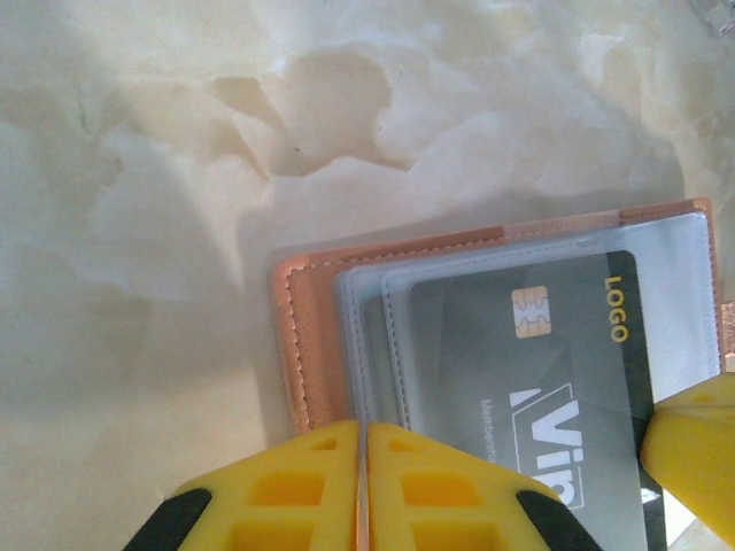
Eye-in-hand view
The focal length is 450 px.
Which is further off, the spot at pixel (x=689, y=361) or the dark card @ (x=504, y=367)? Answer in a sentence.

The farther one is the spot at pixel (x=689, y=361).

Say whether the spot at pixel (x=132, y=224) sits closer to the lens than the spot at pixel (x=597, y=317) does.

Yes

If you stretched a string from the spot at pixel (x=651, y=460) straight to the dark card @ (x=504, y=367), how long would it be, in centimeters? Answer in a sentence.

I get 4 centimetres.

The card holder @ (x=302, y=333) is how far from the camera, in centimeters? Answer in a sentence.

The card holder @ (x=302, y=333) sits about 10 centimetres away.

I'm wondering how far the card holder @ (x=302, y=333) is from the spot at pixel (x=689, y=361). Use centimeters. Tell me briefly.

Somewhere around 12 centimetres.

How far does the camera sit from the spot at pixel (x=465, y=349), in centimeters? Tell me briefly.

Roughly 10 centimetres from the viewpoint.

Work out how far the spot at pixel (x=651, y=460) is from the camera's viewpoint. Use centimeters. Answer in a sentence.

It's 10 centimetres away.

